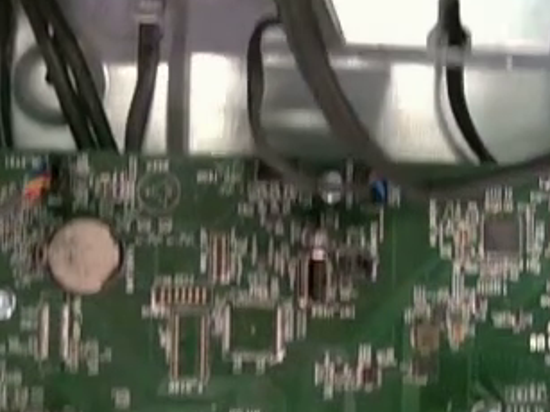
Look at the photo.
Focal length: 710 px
Query: how far away is the surface at (427, 262) from the camera in this shot
Result: about 215 millimeters
Query: What distance is the surface at (495, 398) from the camera at?
Result: about 213 millimeters
Query: From the camera, how far is the surface at (436, 353)?
Result: about 213 millimeters
Query: Depth estimate for the surface at (248, 362), please.
Result: about 207 millimeters
Query: Can you tell how far the surface at (405, 371) is from the camera?
Result: about 211 millimeters
Query: Along the viewing direction, how far away is the surface at (421, 72)?
Result: about 232 millimeters
Query: Between the surface at (368, 343) and the surface at (421, 72), what's the distance?
Result: about 88 millimeters
